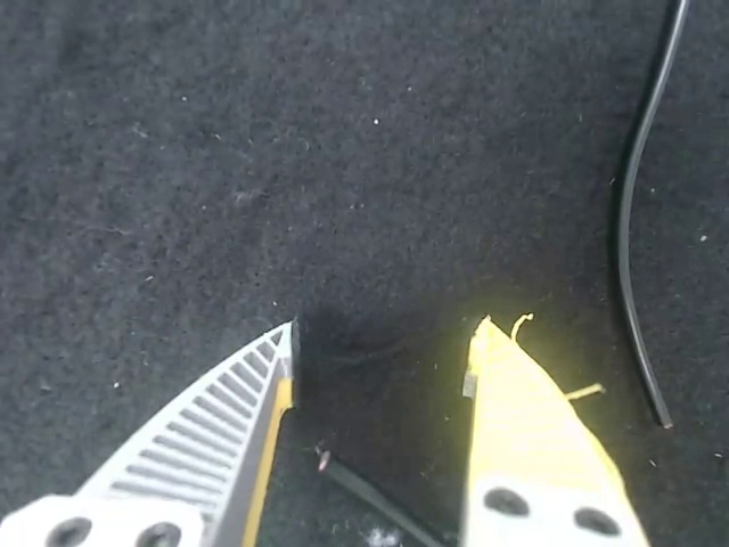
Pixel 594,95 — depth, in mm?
132 mm.
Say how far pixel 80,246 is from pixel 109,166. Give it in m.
0.020 m.
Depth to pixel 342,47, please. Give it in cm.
12.4 cm.
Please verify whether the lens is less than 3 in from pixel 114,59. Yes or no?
No.
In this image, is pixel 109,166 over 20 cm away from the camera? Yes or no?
No.
